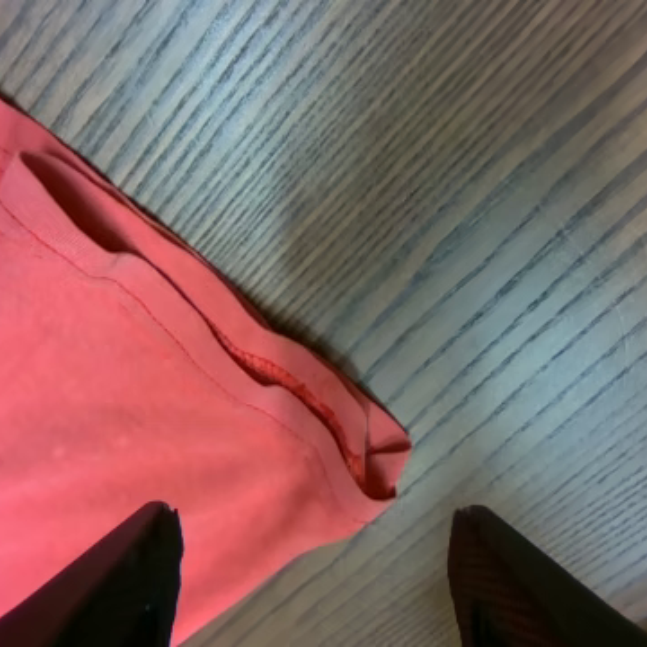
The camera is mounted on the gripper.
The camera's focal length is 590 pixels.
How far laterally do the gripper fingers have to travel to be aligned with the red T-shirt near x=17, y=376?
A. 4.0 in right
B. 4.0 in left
B
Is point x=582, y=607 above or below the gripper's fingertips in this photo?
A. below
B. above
A
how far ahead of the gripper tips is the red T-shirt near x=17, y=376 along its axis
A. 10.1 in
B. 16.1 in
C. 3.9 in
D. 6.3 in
C
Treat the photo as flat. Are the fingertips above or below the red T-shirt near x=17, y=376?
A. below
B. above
A
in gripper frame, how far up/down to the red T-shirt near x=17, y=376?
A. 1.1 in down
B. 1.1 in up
A
